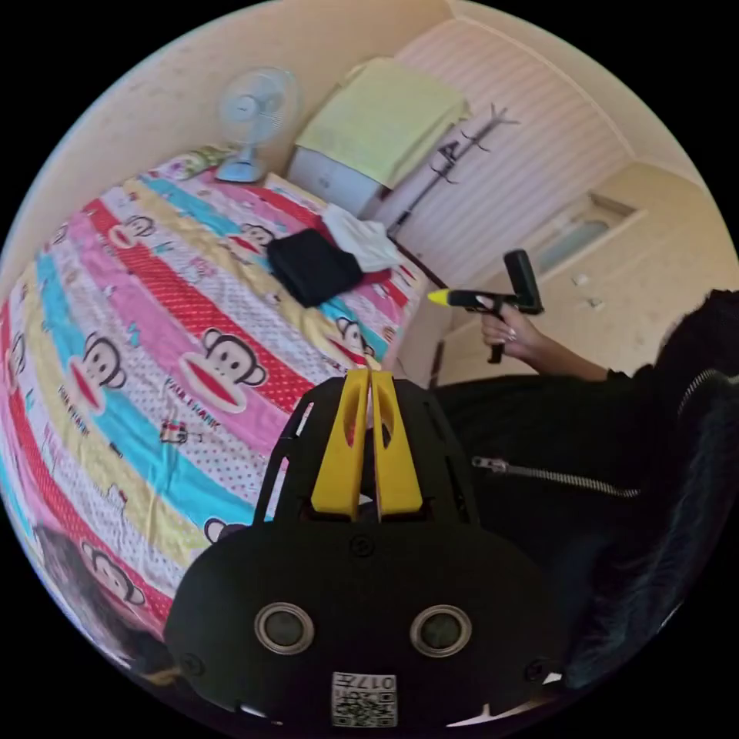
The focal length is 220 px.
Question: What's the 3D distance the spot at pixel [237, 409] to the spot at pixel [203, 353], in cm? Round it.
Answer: 17

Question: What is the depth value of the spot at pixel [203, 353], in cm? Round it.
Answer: 43

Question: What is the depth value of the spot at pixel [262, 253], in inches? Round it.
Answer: 25

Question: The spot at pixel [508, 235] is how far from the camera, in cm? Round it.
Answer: 164

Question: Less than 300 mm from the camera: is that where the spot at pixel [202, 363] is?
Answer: nope

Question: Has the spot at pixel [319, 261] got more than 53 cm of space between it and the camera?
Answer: yep

